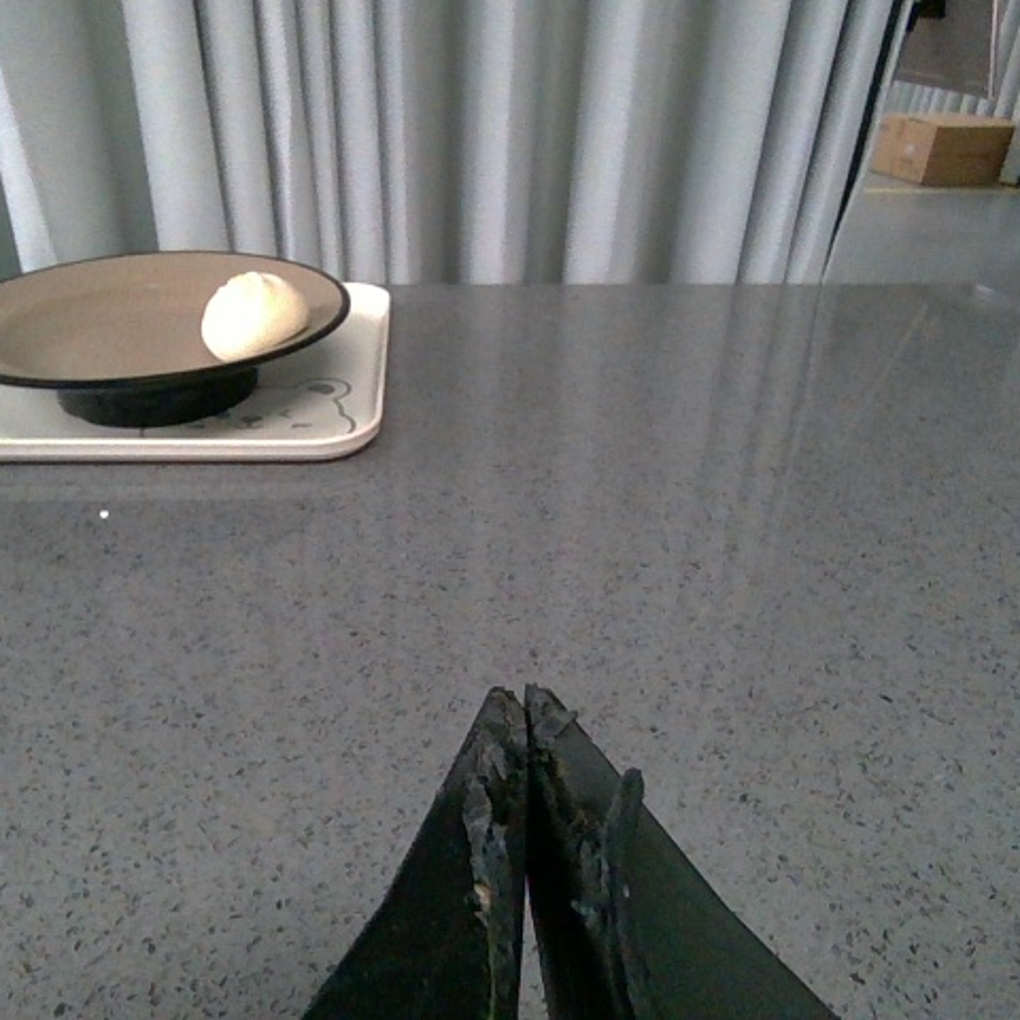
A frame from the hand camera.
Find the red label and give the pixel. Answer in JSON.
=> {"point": null}
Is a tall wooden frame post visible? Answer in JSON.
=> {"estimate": false}
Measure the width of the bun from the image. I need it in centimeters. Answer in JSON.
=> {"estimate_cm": 5.8}
